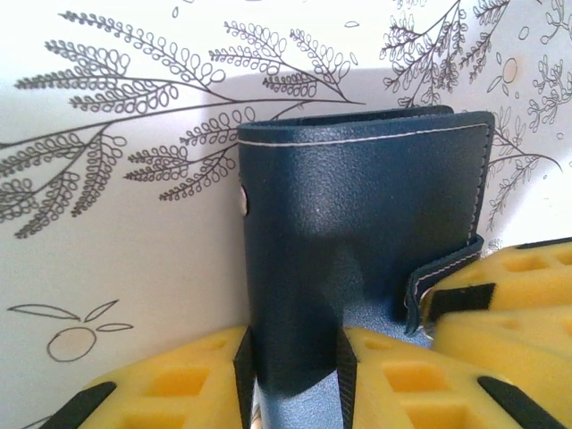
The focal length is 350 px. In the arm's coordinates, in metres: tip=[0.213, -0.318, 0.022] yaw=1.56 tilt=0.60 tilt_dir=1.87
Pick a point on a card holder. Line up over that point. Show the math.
Card holder: pixel (362, 200)
Where the gripper would land: (295, 342)
Gap right in the image: about 0.012 m
Gap up in the image: about 0.040 m
Image right, in the arm's axes = (cos(yaw), sin(yaw)) = (cos(1.56), sin(1.56)) = (0.011, 1.000)
Image up, in the arm's axes = (-sin(yaw), cos(yaw)) = (-1.000, 0.011)
Move = gap right * image right + gap up * image up = 0.012 * (0.011, 1.000) + 0.040 * (-1.000, 0.011) = (-0.040, 0.012) m
New position = tip + move = (0.213, -0.318) + (-0.040, 0.012) = (0.173, -0.306) m
Distance to move = sqrt((-0.040)^2 + 0.012^2) = 0.042 m
Lined up before the move (within 0.02 m)? 0.042 >= 0.02, so no
